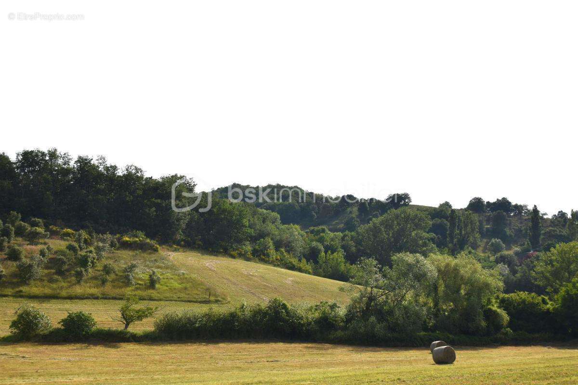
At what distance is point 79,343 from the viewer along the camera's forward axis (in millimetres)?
31609

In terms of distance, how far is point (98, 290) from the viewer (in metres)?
48.8

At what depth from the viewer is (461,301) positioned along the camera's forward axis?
45312mm

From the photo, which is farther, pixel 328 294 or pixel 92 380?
pixel 328 294

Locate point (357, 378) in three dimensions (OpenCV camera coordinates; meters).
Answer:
(3.36, 9.19, 21.23)

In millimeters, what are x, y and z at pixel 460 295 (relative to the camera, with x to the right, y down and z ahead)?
(18269, 11023, 45906)

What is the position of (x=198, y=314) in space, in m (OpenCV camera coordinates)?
(-7.92, 10.61, 37.53)

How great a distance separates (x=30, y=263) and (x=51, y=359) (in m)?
26.7

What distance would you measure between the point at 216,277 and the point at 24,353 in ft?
124

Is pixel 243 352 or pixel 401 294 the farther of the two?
pixel 401 294

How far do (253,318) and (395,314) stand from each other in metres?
13.4

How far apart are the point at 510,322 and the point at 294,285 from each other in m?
31.5

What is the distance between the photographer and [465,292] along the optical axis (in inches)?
1826

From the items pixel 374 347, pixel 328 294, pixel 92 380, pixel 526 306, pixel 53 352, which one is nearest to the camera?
pixel 92 380

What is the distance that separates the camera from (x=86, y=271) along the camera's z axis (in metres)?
51.0

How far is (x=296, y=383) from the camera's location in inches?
789

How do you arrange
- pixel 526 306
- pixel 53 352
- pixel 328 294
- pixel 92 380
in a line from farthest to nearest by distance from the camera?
pixel 328 294
pixel 526 306
pixel 53 352
pixel 92 380

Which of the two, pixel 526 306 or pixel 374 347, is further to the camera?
pixel 526 306

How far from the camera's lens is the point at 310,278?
7631 centimetres

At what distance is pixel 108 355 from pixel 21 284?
2490 cm

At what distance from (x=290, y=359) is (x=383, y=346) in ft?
40.0

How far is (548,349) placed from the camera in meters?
39.0

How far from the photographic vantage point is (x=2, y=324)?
114 ft
